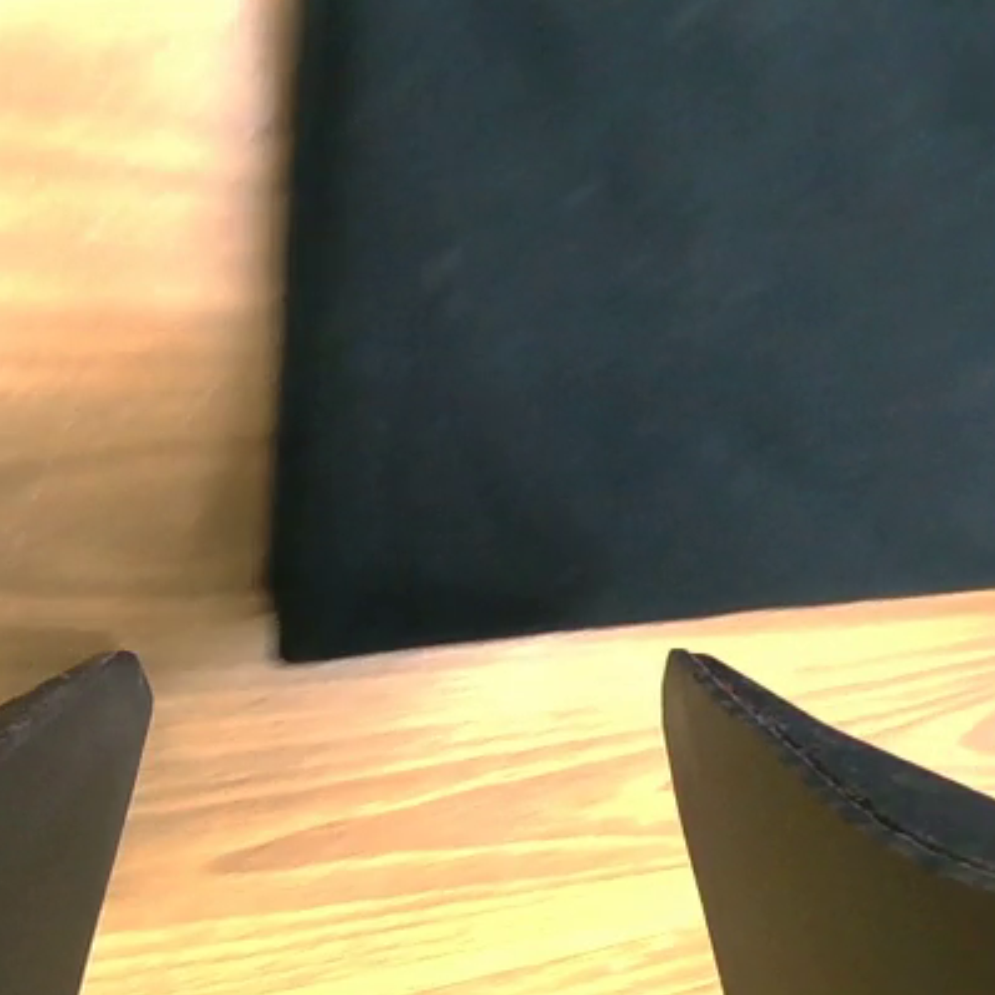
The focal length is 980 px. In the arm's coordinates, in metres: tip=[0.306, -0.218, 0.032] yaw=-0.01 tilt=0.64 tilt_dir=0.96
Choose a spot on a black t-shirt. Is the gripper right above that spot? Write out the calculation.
Black t-shirt: at (759, 280)
Going straight down, the gripper lands at: (367, 627)
Error right in the image ≈ 0.070 m
Error up in the image ≈ 0.053 m
Image right, in the arm's axes = (cos(yaw), sin(yaw)) = (cos(-0.01), sin(-0.01)) = (1.000, -0.010)
Image up, in the arm's axes = (-sin(yaw), cos(yaw)) = (0.010, 1.000)
Move = error right · image right + error up · image up = 0.070 · (1.000, -0.010) + 0.053 · (0.010, 1.000) = (0.071, 0.052) m
Goal = tip + move = (0.306, -0.218) + (0.071, 0.052) = (0.377, -0.166) m
Length of the move = √(0.071² + 0.052²) = 0.088 m
Lined up (within 0.02 m)? 0.088 ≥ 0.02, so no
